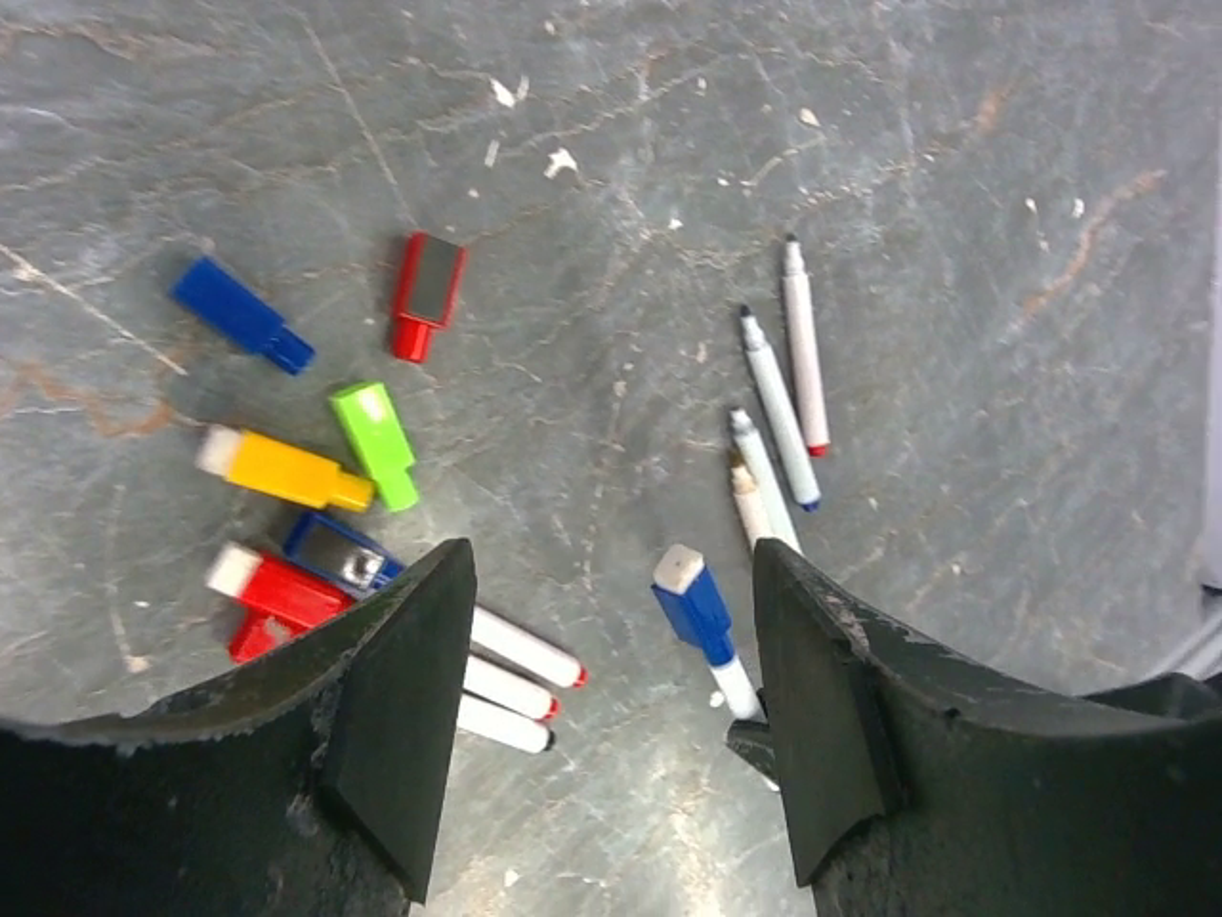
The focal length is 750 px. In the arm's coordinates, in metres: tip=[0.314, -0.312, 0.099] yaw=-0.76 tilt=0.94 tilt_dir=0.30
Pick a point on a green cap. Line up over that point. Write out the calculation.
Green cap: at (367, 415)
Where the gripper would land: (450, 498)
Offset right in the image ~ -0.027 m
Offset up in the image ~ 0.025 m
Image right, in the arm's axes = (cos(yaw), sin(yaw)) = (cos(-0.76), sin(-0.76)) = (0.725, -0.689)
Image up, in the arm's axes = (-sin(yaw), cos(yaw)) = (0.689, 0.725)
Move = offset right * image right + offset up * image up = -0.027 * (0.725, -0.689) + 0.025 * (0.689, 0.725) = (-0.002, 0.037) m
New position = tip + move = (0.314, -0.312) + (-0.002, 0.037) = (0.312, -0.275) m
Length of the move = sqrt((-0.002)**2 + 0.037**2) = 0.037 m
Lined up already (within 0.02 m)? 0.037 >= 0.02, so no
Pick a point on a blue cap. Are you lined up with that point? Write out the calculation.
Blue cap: at (684, 587)
Where the gripper would land: (450, 498)
Offset right in the image ~ 0.038 m
Offset up in the image ~ -0.019 m
Image right, in the arm's axes = (cos(yaw), sin(yaw)) = (cos(-0.76), sin(-0.76)) = (0.725, -0.689)
Image up, in the arm's axes = (-sin(yaw), cos(yaw)) = (0.689, 0.725)
Move = offset right * image right + offset up * image up = 0.038 * (0.725, -0.689) + (-0.019) * (0.689, 0.725) = (0.014, -0.040) m
New position = tip + move = (0.314, -0.312) + (0.014, -0.040) = (0.328, -0.352) m
Length of the move = sqrt(0.014**2 + (-0.040)**2) = 0.042 m
Lined up (within 0.02 m)? 0.042 >= 0.02, so no
